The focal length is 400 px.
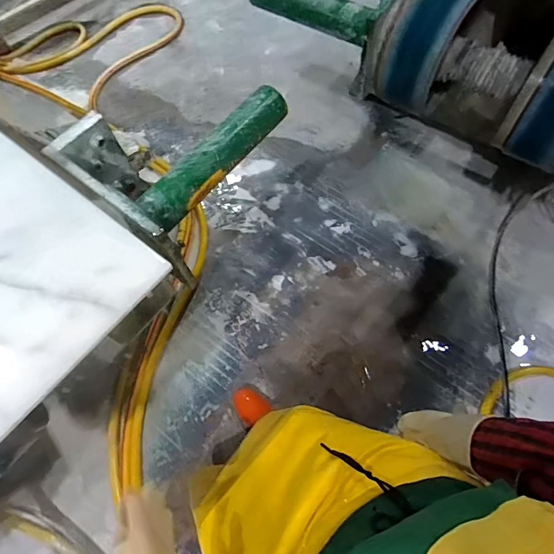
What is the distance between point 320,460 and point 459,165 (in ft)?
4.464

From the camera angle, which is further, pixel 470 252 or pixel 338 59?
pixel 338 59

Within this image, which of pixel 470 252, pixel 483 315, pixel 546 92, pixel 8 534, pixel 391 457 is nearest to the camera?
pixel 391 457

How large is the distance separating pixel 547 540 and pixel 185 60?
84.81 inches

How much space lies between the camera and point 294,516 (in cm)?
55.4

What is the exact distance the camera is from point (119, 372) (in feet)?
4.081

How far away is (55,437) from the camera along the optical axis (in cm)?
118.6

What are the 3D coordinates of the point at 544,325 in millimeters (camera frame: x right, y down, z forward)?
(836, 150, 1264)

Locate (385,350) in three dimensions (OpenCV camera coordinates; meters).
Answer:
(0.344, 0.232, 1.283)

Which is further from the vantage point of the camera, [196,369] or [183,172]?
[196,369]

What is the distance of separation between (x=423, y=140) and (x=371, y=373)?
0.971 metres

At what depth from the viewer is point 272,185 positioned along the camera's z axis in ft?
5.283

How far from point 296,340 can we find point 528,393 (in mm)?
701

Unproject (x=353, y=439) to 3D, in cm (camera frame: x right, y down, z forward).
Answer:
(11.7, 24.8, 61.5)

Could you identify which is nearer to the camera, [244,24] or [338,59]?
[338,59]

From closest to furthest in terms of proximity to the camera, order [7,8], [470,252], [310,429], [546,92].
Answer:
[310,429], [546,92], [470,252], [7,8]

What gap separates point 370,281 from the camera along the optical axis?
1382 millimetres

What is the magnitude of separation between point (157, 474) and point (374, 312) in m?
0.821

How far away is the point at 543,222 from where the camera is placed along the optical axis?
4.730 ft

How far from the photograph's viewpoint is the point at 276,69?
6.238ft

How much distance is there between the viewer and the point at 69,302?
0.581 meters

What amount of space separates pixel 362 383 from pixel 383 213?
63.6 centimetres

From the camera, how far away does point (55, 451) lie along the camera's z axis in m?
1.176
